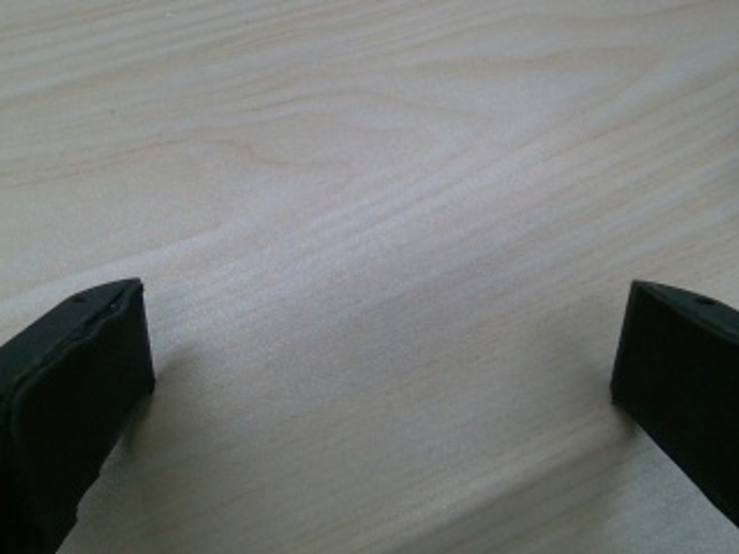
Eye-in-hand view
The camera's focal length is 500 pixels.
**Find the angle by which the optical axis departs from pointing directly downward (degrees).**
~26°

